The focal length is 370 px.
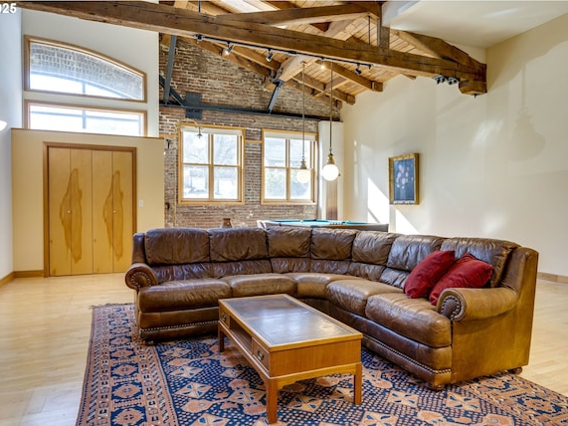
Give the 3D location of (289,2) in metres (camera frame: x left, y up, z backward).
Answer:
(-0.11, 3.69, -6.55)

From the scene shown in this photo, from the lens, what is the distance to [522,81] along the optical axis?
19.0ft

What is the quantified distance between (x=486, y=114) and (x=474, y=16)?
5.49 feet

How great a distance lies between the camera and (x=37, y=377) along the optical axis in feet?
8.33

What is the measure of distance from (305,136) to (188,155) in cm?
317

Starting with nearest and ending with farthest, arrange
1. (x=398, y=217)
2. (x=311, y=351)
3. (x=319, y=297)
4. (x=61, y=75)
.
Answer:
1. (x=311, y=351)
2. (x=319, y=297)
3. (x=61, y=75)
4. (x=398, y=217)

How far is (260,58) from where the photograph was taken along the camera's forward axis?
874 centimetres

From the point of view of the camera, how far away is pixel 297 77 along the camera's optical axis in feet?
31.2

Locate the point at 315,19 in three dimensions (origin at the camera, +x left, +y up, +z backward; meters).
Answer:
(-0.47, 2.86, -5.51)

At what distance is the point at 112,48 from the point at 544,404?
7.91m

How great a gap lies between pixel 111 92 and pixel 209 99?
2.53m

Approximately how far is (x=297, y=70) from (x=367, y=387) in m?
7.25

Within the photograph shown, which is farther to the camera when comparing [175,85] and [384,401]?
[175,85]

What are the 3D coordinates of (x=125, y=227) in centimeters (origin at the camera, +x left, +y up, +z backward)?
(273, -25, -650)

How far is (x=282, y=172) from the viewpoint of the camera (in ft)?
32.4

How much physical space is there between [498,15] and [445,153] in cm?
250

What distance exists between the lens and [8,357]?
9.39ft

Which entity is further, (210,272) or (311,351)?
(210,272)

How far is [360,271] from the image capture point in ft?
12.9

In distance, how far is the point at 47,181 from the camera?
19.9ft

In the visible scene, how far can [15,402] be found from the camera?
87.5 inches

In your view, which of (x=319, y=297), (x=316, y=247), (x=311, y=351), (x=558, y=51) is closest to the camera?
(x=311, y=351)

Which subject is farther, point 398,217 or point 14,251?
point 398,217
